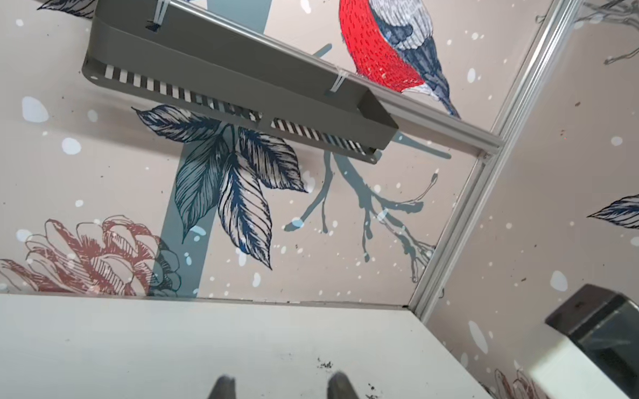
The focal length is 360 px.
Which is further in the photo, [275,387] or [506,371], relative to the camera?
[506,371]

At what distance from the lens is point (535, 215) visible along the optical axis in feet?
2.569

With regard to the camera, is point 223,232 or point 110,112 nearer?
point 110,112

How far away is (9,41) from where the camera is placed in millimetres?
399

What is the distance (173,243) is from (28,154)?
0.248m

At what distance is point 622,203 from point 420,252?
1.246 ft

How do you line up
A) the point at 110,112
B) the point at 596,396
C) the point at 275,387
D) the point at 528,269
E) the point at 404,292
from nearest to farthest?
the point at 596,396 → the point at 110,112 → the point at 275,387 → the point at 528,269 → the point at 404,292

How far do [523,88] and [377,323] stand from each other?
0.560 m

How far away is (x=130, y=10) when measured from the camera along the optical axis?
403 millimetres

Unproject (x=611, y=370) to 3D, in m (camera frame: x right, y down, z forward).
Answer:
(0.104, 0.057, 0.148)

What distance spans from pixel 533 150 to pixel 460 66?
0.227m

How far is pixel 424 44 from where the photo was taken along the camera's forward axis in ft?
2.274

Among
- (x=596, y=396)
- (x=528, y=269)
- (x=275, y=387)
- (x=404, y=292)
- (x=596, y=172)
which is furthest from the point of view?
(x=404, y=292)

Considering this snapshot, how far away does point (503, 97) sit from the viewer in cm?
83.1

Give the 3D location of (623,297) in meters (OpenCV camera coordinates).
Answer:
(0.110, 0.033, 0.149)

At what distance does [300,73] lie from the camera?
0.541 m

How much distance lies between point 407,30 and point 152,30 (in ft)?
1.463

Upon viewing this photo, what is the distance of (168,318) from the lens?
0.560 meters

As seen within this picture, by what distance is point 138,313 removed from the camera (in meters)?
0.541

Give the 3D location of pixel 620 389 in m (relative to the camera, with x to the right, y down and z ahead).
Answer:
(0.106, 0.063, 0.147)

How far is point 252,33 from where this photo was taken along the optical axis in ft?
1.613

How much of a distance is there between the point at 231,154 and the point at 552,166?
0.626m

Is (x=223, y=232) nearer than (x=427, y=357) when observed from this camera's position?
Yes
